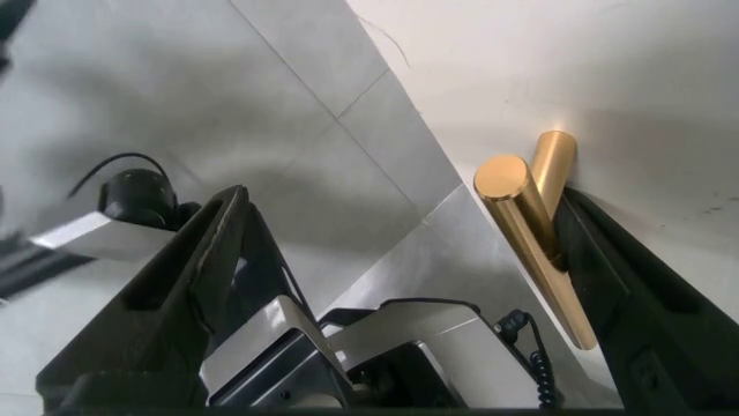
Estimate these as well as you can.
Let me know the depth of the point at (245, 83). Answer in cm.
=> 71.1 centimeters.
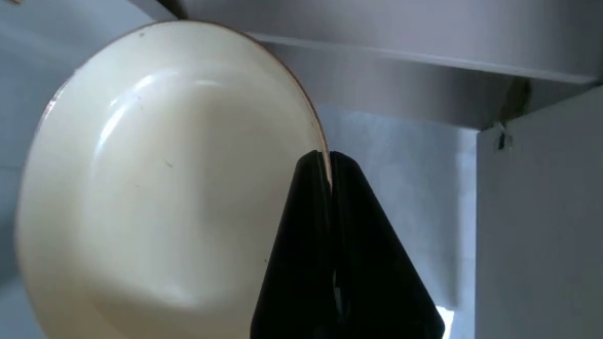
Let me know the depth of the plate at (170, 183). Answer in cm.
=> 17.4 centimeters.
